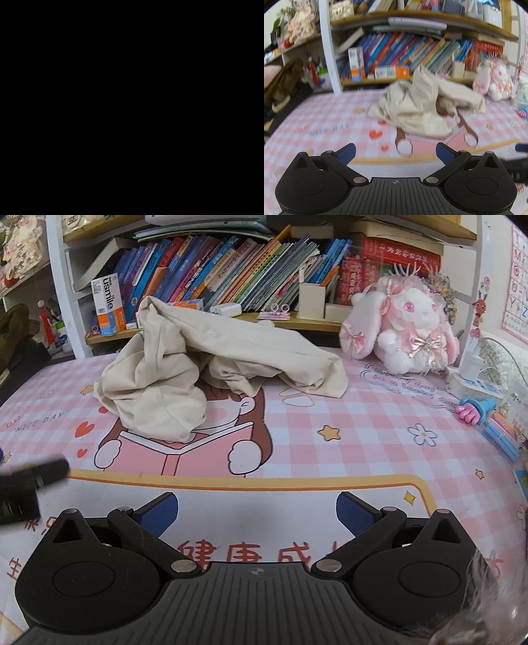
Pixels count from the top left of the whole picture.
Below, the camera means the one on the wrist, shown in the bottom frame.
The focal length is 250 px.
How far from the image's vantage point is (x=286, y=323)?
17.27 inches

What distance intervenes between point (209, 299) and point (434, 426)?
49.5cm

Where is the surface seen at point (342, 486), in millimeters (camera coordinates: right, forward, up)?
(78, 211, -45)

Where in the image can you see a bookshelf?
[231,275]

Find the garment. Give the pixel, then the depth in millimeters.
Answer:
(211, 373), 309 millimeters

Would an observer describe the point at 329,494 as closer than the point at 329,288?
Yes

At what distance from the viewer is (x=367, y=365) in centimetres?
38.3

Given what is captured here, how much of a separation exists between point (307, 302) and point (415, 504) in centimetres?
40.6

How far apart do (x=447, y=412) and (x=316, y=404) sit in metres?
0.212

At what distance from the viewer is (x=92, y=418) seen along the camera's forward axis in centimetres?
29.8

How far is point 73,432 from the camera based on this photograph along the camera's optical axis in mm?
276

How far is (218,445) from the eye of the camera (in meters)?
0.252

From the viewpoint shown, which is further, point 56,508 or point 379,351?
point 379,351

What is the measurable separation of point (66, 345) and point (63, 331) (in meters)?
0.045

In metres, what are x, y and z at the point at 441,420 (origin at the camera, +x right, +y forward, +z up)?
(0.261, 0.275, 0.022)

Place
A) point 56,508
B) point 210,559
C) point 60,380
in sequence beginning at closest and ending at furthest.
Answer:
point 210,559 → point 56,508 → point 60,380

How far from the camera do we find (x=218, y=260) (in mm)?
415

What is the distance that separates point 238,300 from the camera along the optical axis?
47.5cm

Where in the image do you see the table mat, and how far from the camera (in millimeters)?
(363, 446), 245 millimeters

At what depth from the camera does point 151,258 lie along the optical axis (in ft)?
1.340
